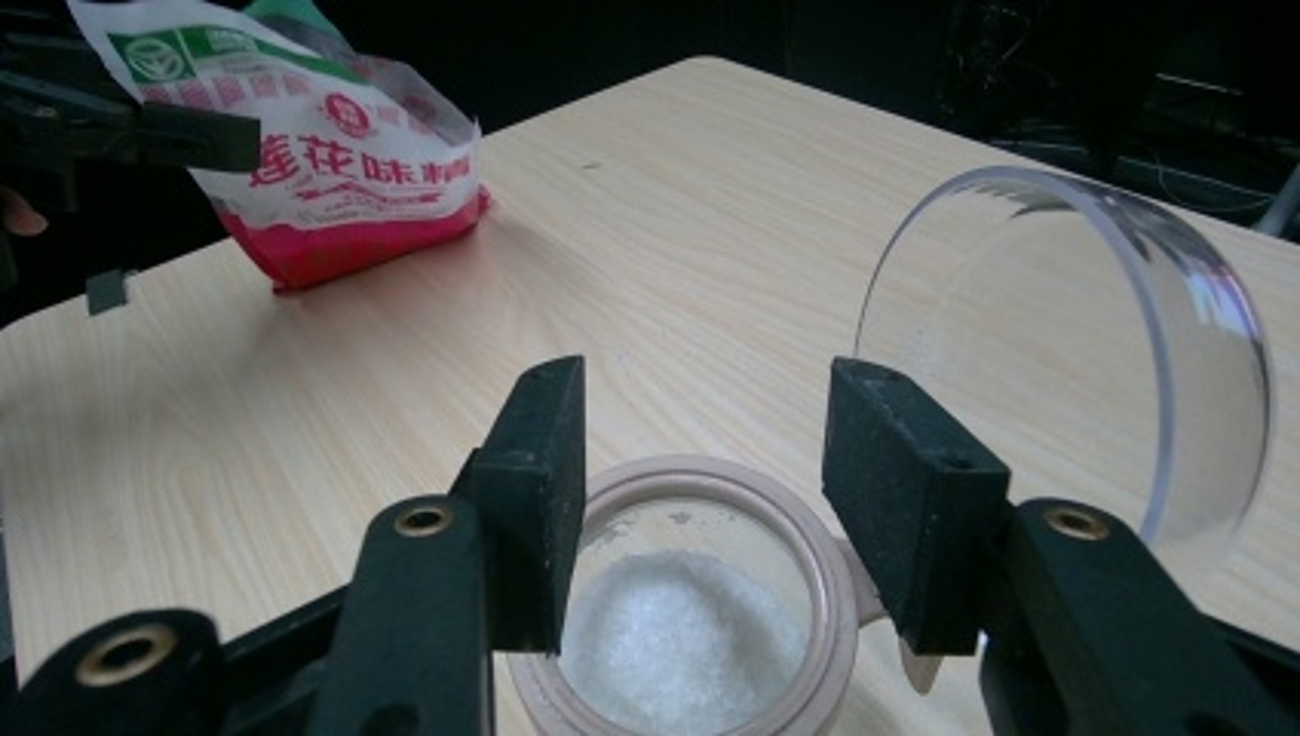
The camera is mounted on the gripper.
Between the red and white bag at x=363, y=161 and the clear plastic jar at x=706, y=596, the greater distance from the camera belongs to the red and white bag.
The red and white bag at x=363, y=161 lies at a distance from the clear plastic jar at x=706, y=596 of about 284 millimetres.
